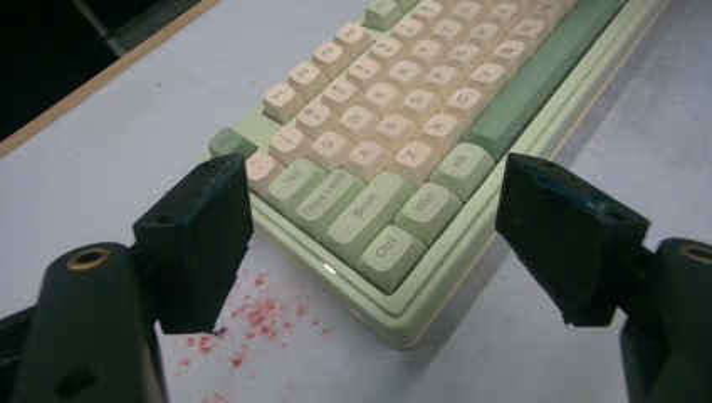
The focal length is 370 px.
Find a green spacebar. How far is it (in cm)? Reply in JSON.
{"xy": [497, 128], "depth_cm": 15.0}
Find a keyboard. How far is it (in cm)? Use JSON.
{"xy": [445, 83], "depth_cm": 17.2}
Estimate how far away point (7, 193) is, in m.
0.287
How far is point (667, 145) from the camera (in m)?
0.155
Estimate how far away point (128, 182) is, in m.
0.251
